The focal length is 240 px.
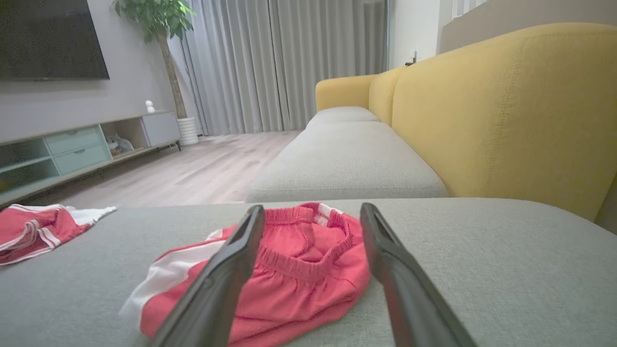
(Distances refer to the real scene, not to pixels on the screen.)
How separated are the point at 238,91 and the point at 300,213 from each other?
3.89m

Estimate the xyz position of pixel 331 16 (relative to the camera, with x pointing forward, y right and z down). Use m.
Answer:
(3.130, 0.303, -2.369)

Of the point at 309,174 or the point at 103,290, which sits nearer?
the point at 103,290

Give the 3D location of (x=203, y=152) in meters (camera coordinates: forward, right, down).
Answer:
(2.798, -1.248, -0.477)

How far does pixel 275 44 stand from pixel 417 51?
2.17m

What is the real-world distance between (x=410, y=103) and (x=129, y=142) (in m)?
2.66

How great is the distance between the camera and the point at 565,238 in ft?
0.98

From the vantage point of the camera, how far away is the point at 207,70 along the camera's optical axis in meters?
3.57

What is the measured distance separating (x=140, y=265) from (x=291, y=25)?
3.77m

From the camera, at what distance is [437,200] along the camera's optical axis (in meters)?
0.43

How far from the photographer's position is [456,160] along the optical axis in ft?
2.11

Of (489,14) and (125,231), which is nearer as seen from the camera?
(125,231)

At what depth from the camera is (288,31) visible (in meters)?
3.25

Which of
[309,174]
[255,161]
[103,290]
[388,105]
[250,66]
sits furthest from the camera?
[250,66]

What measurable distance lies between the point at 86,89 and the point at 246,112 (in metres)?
1.97

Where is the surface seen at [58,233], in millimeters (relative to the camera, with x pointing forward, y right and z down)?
(403, -445, 73)

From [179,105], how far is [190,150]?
70.5 centimetres

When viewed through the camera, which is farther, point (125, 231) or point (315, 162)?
point (315, 162)

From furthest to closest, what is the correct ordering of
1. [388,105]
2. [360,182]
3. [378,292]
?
[388,105] > [360,182] > [378,292]

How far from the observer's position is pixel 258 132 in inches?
149.83

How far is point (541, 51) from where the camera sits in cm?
43.2

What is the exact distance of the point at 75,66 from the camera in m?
1.95

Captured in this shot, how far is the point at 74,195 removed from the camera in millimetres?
1779
